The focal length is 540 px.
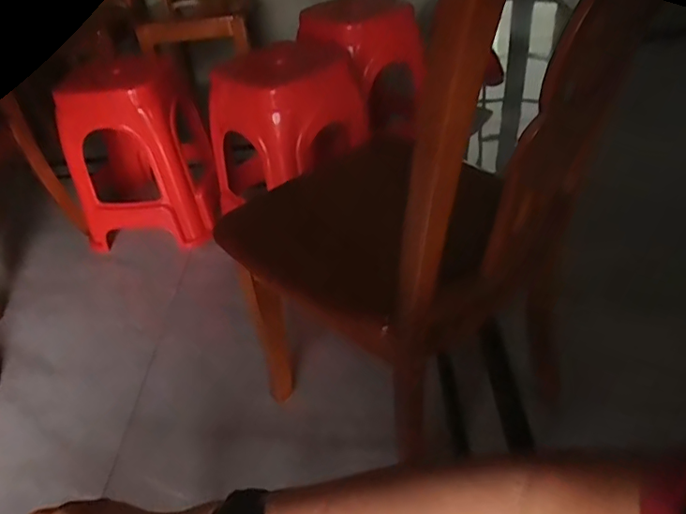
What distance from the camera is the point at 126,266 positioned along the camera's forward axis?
4.980 feet

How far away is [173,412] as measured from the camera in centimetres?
110.0

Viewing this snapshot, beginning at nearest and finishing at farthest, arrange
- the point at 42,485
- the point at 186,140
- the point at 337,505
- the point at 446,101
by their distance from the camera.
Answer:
the point at 337,505 < the point at 446,101 < the point at 42,485 < the point at 186,140

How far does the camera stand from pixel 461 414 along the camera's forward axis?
1079 millimetres

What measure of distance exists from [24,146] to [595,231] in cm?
134.6

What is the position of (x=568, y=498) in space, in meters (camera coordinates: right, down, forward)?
(0.122, 0.131, 0.292)

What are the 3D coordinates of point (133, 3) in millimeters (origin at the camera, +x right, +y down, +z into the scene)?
(-761, -921, 1960)

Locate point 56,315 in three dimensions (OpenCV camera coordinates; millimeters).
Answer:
(-695, 142, 1309)

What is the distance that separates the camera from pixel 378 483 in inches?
13.76

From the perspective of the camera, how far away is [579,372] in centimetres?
106.7

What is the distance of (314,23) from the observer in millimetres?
1423

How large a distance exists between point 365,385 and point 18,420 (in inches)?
28.10

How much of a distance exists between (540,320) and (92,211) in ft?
3.782

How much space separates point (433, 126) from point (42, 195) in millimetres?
1311

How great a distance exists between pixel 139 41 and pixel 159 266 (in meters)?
0.774

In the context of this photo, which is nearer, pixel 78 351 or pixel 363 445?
pixel 363 445

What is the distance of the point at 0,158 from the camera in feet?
4.470

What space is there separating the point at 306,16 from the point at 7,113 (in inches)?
31.18

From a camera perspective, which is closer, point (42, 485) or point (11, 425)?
point (42, 485)

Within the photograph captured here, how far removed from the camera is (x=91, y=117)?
4.295 ft

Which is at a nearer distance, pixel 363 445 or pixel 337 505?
pixel 337 505

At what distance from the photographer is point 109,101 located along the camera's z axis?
1.280 metres

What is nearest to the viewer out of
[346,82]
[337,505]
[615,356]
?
[337,505]
